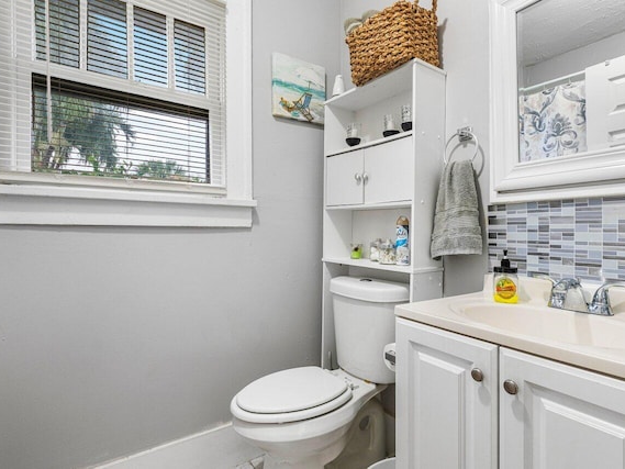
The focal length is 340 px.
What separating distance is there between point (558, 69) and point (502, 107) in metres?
0.18

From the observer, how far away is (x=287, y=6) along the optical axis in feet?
5.58

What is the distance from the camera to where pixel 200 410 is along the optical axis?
1.49 meters

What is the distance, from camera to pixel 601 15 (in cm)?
94

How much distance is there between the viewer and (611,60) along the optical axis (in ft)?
3.02

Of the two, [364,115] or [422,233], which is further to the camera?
[364,115]

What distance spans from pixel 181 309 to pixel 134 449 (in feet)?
1.85

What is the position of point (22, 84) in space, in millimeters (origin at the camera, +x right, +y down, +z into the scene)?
(-1012, -526, 1216)

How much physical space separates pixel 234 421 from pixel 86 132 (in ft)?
3.94

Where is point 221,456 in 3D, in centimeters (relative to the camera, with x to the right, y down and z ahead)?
(-40, 98, 151)

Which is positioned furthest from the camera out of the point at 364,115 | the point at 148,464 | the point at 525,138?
the point at 364,115

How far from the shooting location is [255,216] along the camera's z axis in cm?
162

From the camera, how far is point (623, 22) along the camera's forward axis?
2.96 feet

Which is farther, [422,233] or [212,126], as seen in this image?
[212,126]

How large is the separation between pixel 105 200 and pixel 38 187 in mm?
195

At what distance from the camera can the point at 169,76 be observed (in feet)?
4.86

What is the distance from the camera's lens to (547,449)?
2.11ft

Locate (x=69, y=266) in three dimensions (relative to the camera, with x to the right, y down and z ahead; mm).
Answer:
(-877, 115, 1254)

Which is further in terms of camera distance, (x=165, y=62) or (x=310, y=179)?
(x=310, y=179)

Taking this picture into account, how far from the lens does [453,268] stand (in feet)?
4.31

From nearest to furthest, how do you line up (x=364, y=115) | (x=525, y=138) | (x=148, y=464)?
(x=525, y=138) → (x=148, y=464) → (x=364, y=115)

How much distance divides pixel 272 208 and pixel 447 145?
0.84 m

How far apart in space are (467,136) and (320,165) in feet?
2.58
